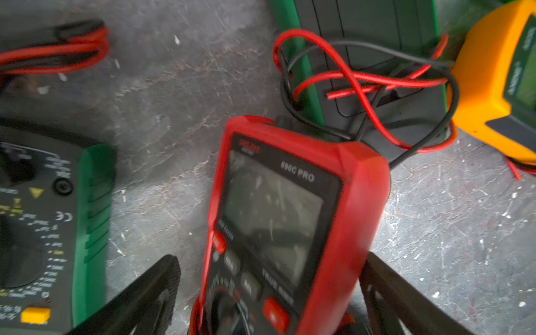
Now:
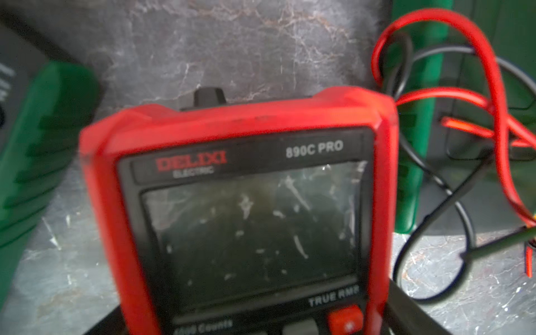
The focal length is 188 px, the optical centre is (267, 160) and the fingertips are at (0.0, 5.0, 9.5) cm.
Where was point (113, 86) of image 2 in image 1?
[120, 146]
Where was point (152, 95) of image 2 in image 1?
[143, 143]
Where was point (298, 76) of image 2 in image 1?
[231, 93]
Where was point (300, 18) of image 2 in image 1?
[217, 55]
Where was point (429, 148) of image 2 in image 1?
[325, 117]
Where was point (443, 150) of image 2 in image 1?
[337, 113]
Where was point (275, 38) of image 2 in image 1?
[206, 76]
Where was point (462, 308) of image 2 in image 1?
[455, 226]
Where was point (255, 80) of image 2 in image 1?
[203, 109]
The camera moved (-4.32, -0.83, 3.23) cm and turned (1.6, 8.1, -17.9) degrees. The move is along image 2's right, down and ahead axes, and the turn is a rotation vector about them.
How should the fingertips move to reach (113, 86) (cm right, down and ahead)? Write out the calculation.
Same point in image 1: (120, 146)
Lens distortion: small
Corrected for the turn = (120, 146) rotated by (-1.6, -8.1, 17.9) degrees = (86, 95)
Disparity in x = 86 - 113 = -27 px
Pixels from centre = 86 - 267 = -181 px
Depth = (focal length × move right - pixels from centre × move ahead) / disparity = (188 × (-4.32) - (-181) × 3.23) / (-27) = (-812.16 - (-584.63)) / (-27) = -227.53 / (-27) = 8.4 cm
Right of the camera ≈ -6.9 cm
Down from the camera ≈ -3.1 cm
From the fingertips = (right, down, depth) - fingertips = (-6.9, -3.1, 8.4) - (0.0, 5.0, 9.5) = (-6.9, -8.1, -1.1) cm
Between the fingers? no
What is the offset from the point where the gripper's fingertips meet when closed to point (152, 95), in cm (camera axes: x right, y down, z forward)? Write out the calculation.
Same point in image 1: (143, 143)
Lens distortion: small
Corrected for the turn = (143, 143) rotated by (-1.6, -8.1, 17.9) degrees = (114, 101)
Disparity in x = 114 - 152 = -38 px
Pixels from centre = 114 - 267 = -153 px
Depth = (focal length × move right - pixels from centre × move ahead) / disparity = (188 × (-4.32) - (-153) × 3.23) / (-38) = (-812.16 - (-494.19)) / (-38) = -317.97 / (-38) = 8.4 cm
Right of the camera ≈ -5.2 cm
Down from the camera ≈ -2.7 cm
From the fingertips = (right, down, depth) - fingertips = (-5.2, -2.7, 8.4) - (0.0, 5.0, 9.5) = (-5.2, -7.7, -1.1) cm
Between the fingers? no
